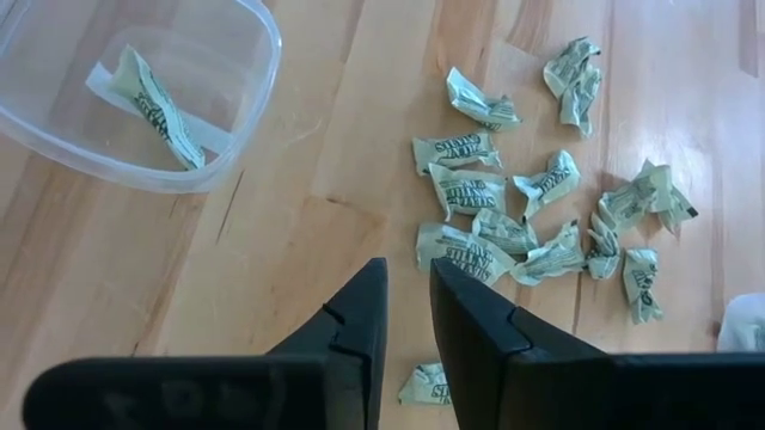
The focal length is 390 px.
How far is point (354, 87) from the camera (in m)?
0.221
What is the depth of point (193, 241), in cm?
18.1
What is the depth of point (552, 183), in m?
0.242
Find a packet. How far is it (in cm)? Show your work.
Pixel: (469, 189)
Endpoints: (467, 170), (467, 214)
Size in pixels = 214 − 170 = 44 px
Physical size ≈ 2.6 cm
Distance = focal length × physical size / size in pixels = 390 × 2.6 / 44 = 23.0 cm
